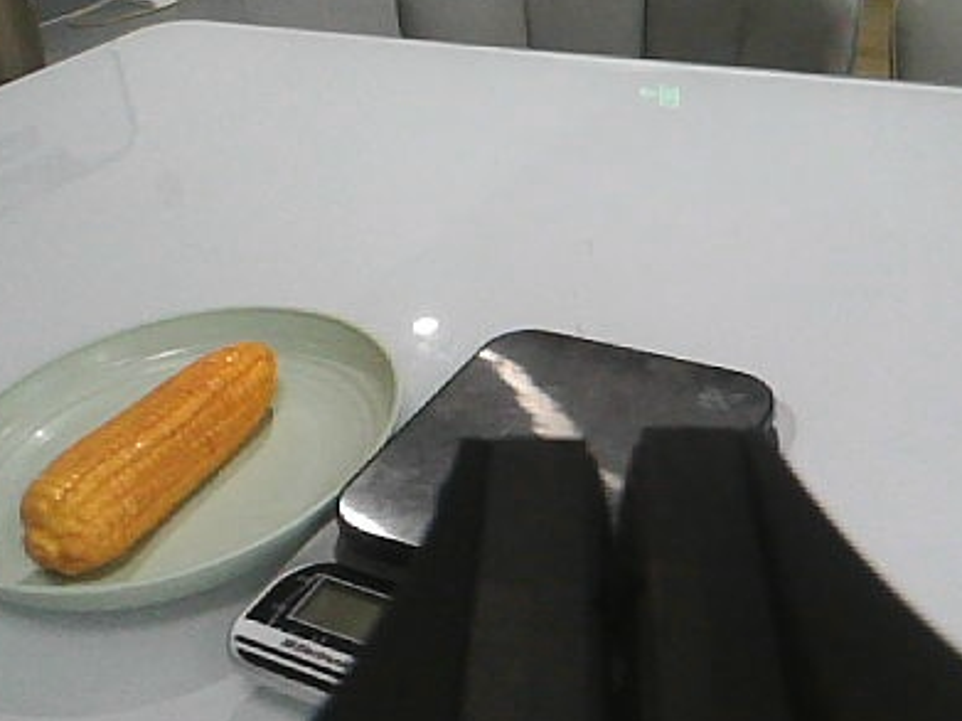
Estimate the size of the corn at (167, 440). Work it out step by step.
Physical size ≈ 13.1 cm
Opposite edges: (32, 557), (271, 352)
Size in the image = √((271 − 32)² + (557 − 352)²) = 315 px
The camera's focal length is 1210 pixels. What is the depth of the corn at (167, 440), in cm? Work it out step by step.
Distance from the camera = focal length × physical size / size in the image = 1210 × 13.1 / 315 = 50.3 cm
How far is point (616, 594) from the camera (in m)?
0.089
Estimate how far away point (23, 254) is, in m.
0.758
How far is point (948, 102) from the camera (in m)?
0.873
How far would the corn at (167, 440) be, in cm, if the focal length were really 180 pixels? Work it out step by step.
Distance from the camera = focal length × physical size / size in the image = 180 × 13.1 / 315 = 7.5 cm
